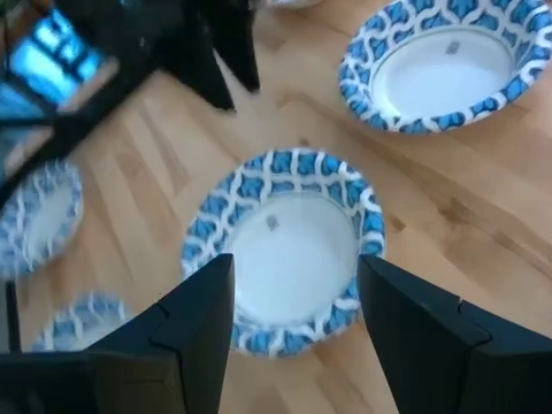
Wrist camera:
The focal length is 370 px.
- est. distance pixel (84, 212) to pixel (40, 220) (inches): 3.5
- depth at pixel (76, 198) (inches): 20.1
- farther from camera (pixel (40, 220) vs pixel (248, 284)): pixel (40, 220)
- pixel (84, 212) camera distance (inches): 21.8
